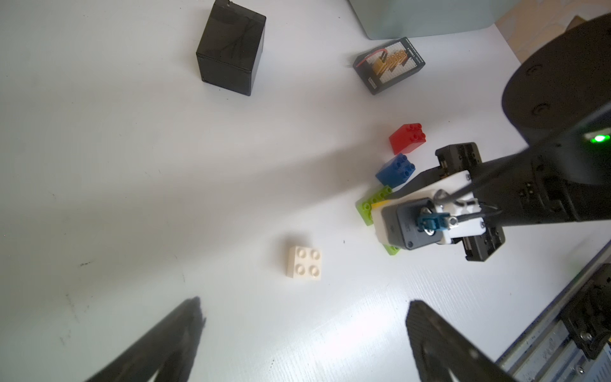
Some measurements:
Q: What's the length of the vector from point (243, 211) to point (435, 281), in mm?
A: Close to 286 mm.
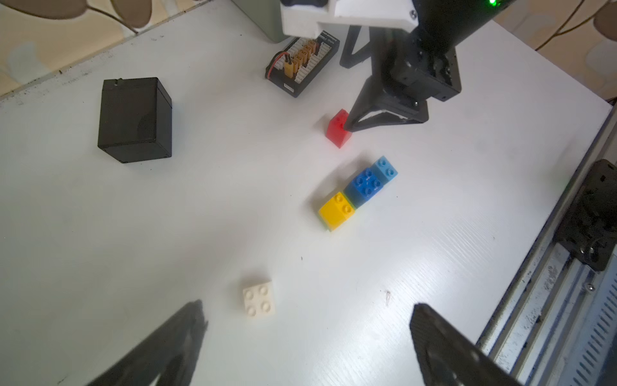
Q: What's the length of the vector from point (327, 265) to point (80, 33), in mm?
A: Close to 531 mm.
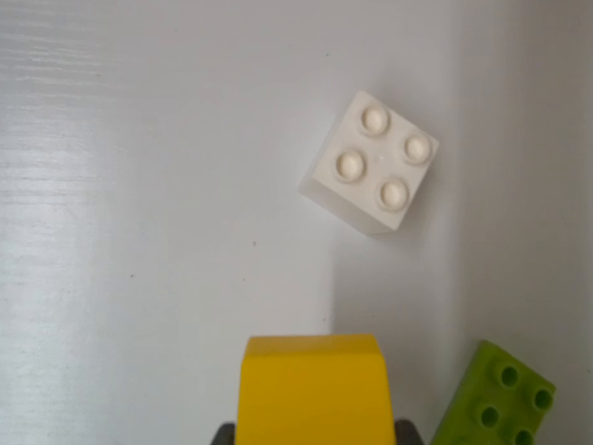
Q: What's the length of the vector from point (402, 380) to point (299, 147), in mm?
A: Close to 93 mm.
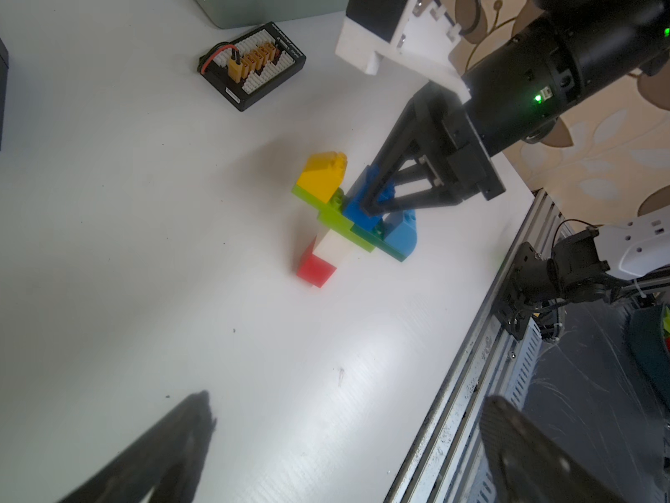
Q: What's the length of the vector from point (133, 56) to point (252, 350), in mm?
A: Close to 327 mm.
